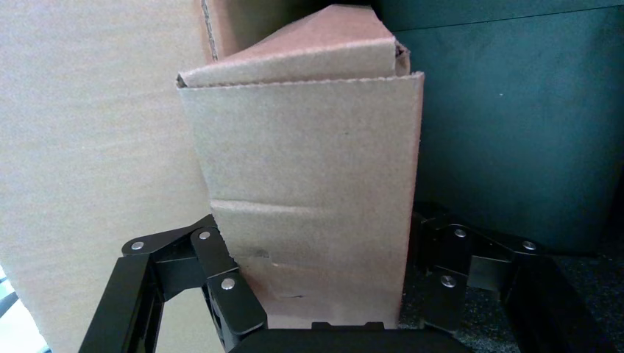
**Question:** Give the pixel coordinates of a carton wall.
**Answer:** (96, 147)

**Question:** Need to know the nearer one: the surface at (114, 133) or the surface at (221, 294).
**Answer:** The surface at (221, 294).

